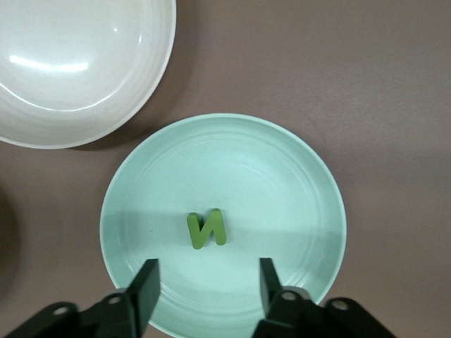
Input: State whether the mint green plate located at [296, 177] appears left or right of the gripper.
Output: right
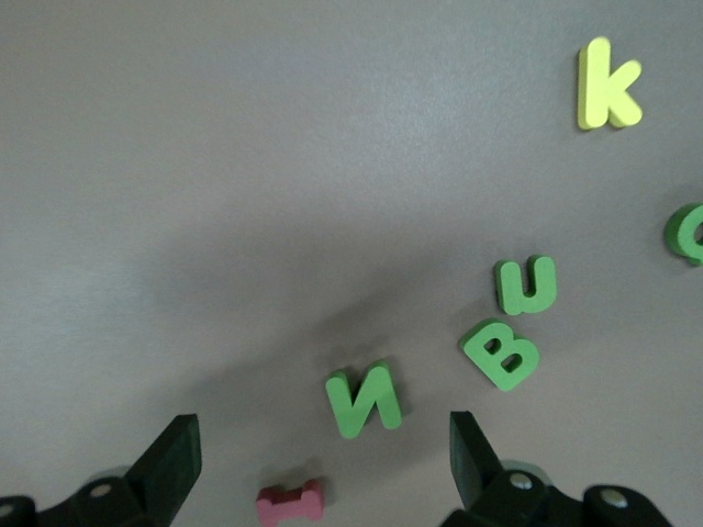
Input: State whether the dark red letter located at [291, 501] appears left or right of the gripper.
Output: left
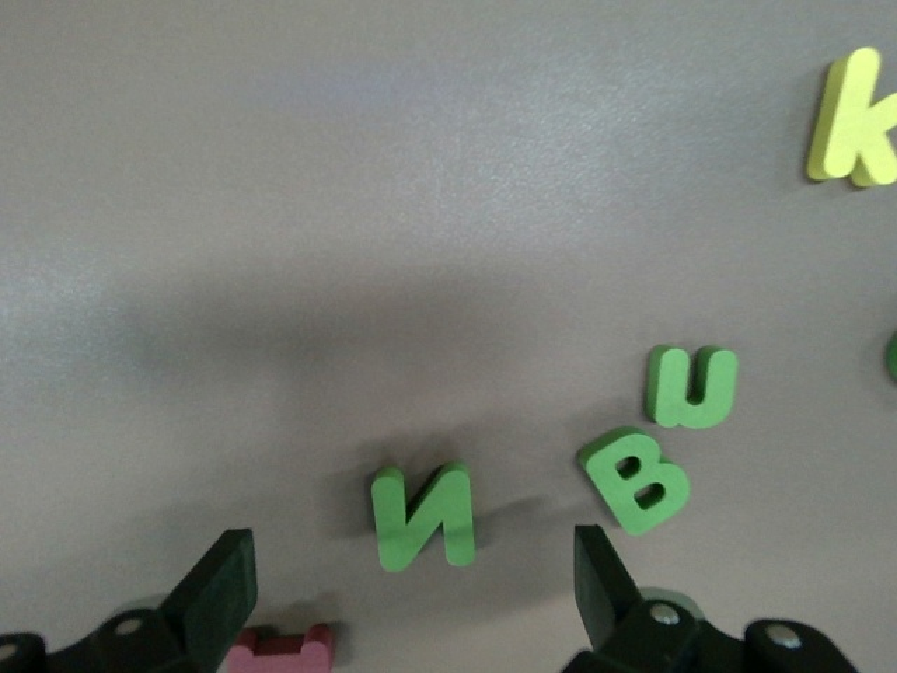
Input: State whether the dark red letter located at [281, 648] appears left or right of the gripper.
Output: left
